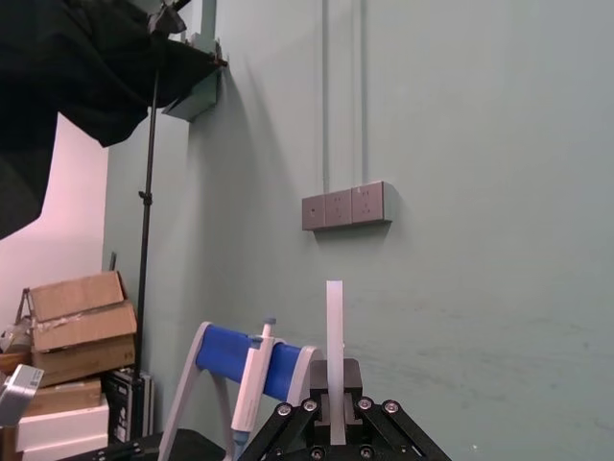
Q: Identify whichever of the point at (324, 254) and the point at (389, 388) lies farther from the camera. Use a full sentence.
A: Of the pair the point at (324, 254) and the point at (389, 388), the one farther out is the point at (324, 254).
Q: Which is farther from the spot the photo was taken from, the point at (170, 84) or the point at (554, 208)? Use a full sentence.
A: Measured from the camera, the farther of the point at (170, 84) and the point at (554, 208) is the point at (170, 84).
Q: When you look at this photo, can you tell me which of the two, the point at (6, 324) or the point at (508, 391), is positioned farther away from the camera that took it? Use a full sentence.
A: Ranking the point at (6, 324) and the point at (508, 391) by depth, the farther comes out as the point at (6, 324).
Q: Say the depth of the point at (498, 95). (Unit: m) Use a full sentence.
A: From the viewpoint of this photo, the point at (498, 95) is 0.696 meters away.
Q: Between the point at (508, 391) and the point at (389, 388), what's the distance? (Unit: m) Use a full sentence.
A: A straight line from the point at (508, 391) to the point at (389, 388) would be 0.248 meters long.
Q: How distant is the point at (554, 208) from the point at (6, 324)? (Unit: m) Use a full sentence.
A: The 3D distance between the point at (6, 324) and the point at (554, 208) comes to 2.654 meters.
